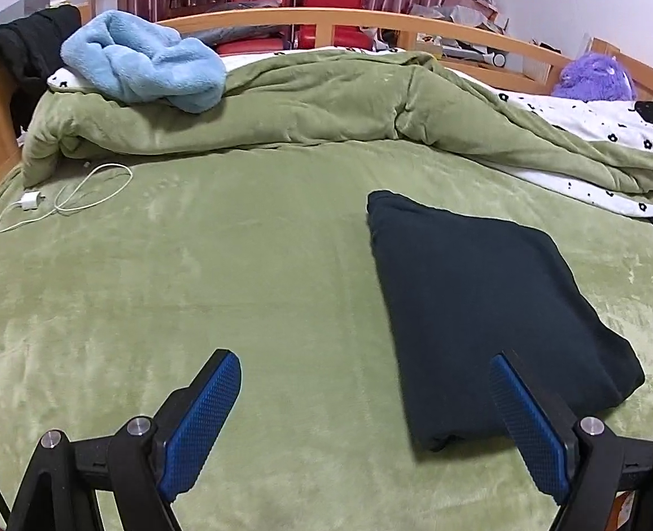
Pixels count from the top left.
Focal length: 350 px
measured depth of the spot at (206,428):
90 millimeters
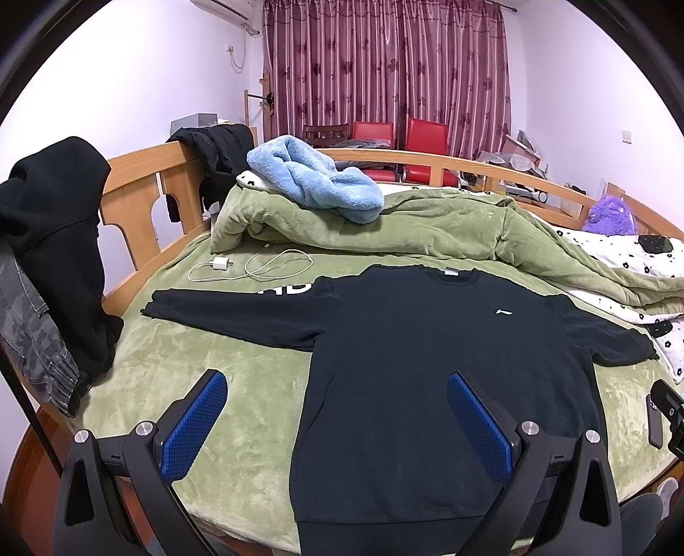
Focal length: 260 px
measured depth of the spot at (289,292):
585 millimeters
